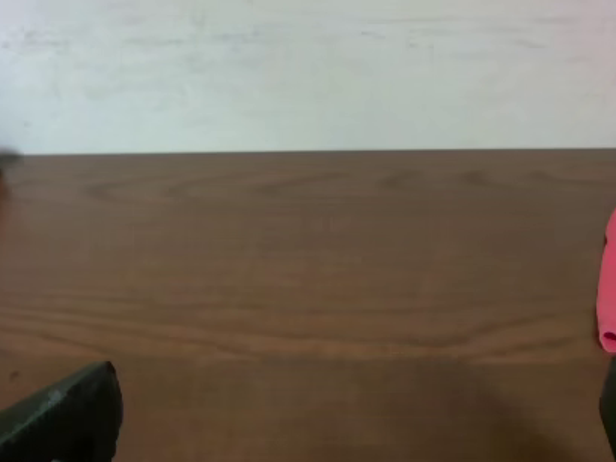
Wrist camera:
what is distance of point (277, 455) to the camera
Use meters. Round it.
0.27
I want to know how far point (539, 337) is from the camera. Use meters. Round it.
0.32
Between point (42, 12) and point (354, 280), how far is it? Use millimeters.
472
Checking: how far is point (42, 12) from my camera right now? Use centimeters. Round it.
57
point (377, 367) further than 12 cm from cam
yep
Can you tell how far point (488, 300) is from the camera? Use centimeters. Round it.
35
